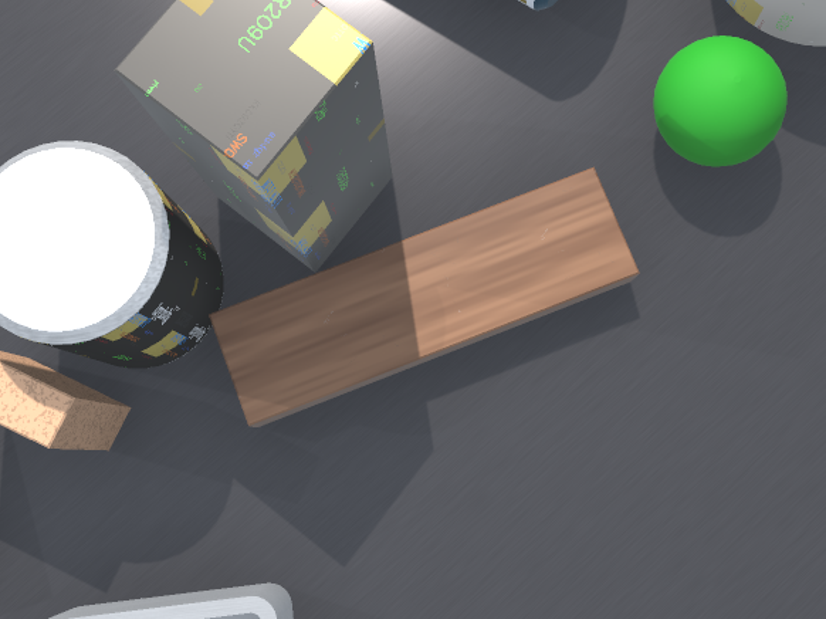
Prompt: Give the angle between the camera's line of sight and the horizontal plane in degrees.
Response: 82

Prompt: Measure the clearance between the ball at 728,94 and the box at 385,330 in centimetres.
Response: 3.3

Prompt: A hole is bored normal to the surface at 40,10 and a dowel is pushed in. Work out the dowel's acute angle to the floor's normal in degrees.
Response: 0

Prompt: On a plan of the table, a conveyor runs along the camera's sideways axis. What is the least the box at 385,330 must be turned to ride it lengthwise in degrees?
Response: 21

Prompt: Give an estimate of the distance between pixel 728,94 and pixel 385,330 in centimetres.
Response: 17.4

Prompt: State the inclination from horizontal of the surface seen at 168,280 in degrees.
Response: 90

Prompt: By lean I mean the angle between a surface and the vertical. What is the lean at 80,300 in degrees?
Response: 90

